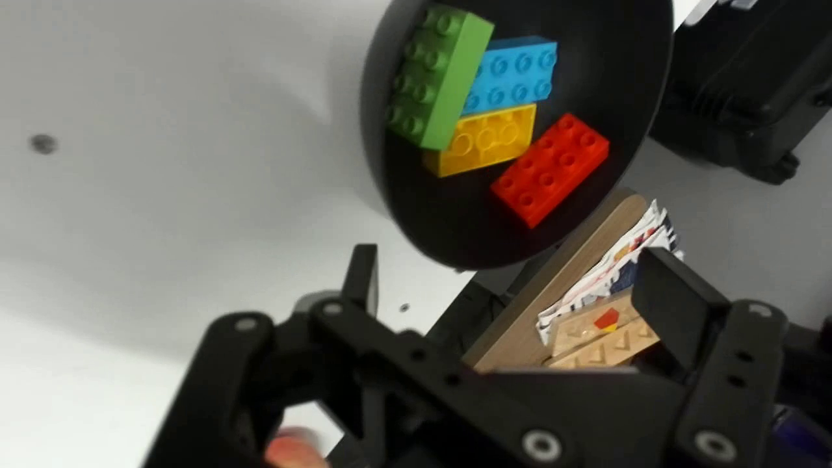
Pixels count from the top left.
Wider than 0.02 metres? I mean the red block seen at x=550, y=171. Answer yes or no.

yes

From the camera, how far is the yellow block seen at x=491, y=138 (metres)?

about 0.264 metres

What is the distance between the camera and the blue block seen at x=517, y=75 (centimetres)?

about 24.9 centimetres

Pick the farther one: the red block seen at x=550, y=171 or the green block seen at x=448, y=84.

the red block

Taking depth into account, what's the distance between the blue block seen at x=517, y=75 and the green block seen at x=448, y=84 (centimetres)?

about 5.2 centimetres

